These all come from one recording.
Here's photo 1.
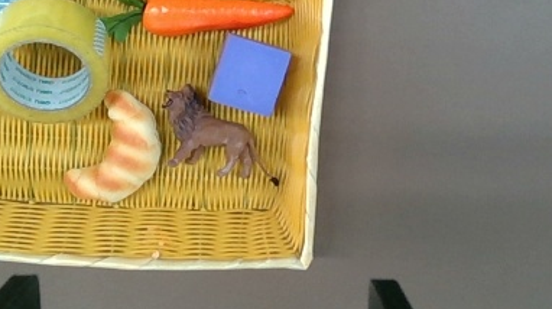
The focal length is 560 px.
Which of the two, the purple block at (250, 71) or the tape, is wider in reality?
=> the tape
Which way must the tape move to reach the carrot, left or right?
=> right
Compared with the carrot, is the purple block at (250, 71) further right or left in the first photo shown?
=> right
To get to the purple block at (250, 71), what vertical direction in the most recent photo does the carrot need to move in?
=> down
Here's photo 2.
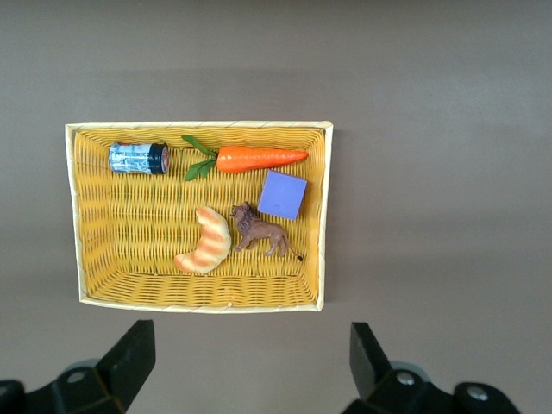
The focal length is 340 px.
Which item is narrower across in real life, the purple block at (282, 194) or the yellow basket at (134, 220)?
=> the purple block
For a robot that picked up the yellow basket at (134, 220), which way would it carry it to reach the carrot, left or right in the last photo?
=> right
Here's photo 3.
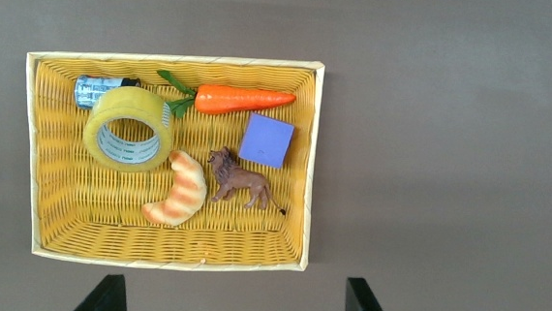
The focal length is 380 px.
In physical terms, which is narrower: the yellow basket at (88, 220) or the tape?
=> the tape
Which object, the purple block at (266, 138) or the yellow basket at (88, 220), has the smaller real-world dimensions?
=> the purple block
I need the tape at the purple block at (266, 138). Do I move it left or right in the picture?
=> right
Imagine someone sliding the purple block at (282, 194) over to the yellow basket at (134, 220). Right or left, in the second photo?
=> left
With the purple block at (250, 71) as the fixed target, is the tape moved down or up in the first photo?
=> down
